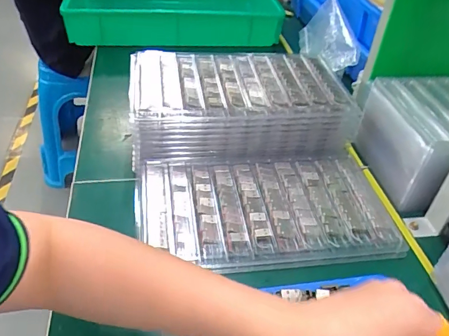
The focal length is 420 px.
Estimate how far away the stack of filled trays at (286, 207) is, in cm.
50.1
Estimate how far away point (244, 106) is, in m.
0.55
